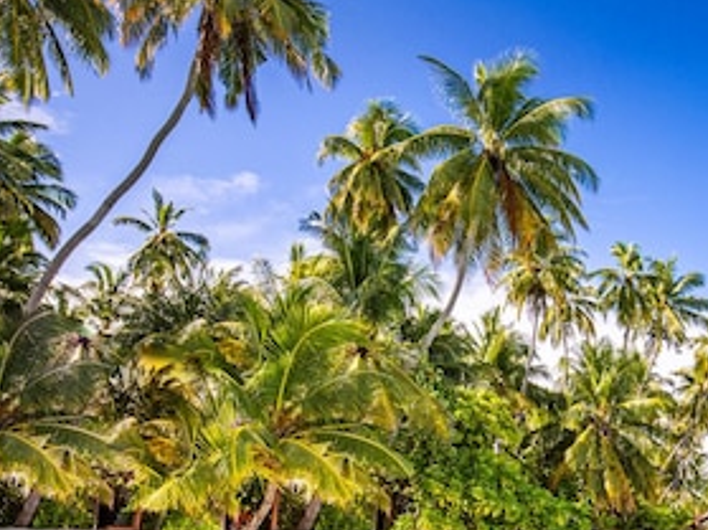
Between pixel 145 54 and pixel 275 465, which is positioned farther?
pixel 145 54

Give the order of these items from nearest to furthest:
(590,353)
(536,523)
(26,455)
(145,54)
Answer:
(26,455) → (145,54) → (536,523) → (590,353)

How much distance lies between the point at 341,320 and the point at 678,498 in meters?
29.6

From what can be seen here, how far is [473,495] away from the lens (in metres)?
25.5

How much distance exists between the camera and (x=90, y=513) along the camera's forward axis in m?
28.9

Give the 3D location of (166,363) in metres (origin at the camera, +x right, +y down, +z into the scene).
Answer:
(-4.22, 2.32, 22.30)

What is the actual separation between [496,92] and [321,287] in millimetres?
8229

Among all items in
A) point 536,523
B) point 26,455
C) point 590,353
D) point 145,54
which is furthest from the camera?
point 590,353

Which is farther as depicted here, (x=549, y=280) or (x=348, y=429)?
(x=549, y=280)

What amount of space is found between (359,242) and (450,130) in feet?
13.4

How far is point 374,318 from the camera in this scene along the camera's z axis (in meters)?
25.7

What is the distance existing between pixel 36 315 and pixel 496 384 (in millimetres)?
18353

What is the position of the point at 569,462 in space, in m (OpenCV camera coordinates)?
(7.49, 6.89, 31.16)

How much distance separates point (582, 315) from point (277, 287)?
66.8ft

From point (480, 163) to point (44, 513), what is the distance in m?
16.0

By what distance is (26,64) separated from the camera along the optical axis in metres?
22.1

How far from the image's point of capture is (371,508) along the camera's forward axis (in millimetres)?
28942

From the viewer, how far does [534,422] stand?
105 feet

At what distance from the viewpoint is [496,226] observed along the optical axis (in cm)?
2586

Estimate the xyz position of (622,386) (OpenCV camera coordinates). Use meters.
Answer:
(9.59, 4.34, 31.86)

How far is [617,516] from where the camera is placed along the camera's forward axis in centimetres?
3831

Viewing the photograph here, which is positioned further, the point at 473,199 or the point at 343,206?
the point at 343,206

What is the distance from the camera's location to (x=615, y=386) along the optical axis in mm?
31604
